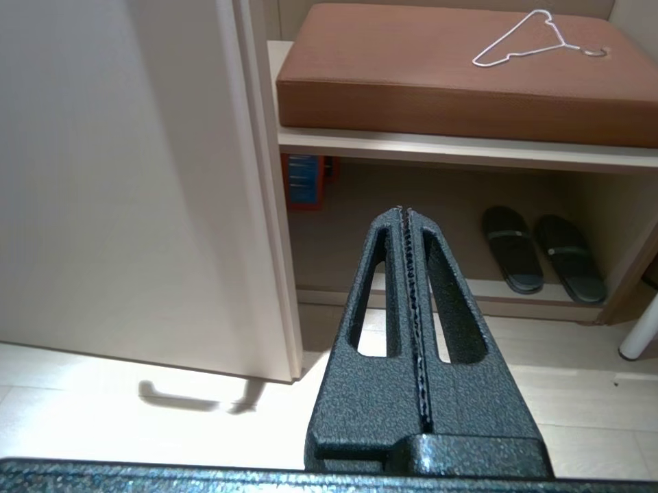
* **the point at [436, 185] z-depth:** 123.7 centimeters.
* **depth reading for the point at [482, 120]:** 73.8 centimeters.
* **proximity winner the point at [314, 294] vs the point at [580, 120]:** The point at [580, 120].
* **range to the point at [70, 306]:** 85.3 centimeters.
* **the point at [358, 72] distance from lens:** 74.1 centimeters.
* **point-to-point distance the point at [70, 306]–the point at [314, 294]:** 47.7 centimeters.
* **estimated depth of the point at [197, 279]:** 72.9 centimeters.
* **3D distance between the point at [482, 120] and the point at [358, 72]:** 22.6 centimeters.
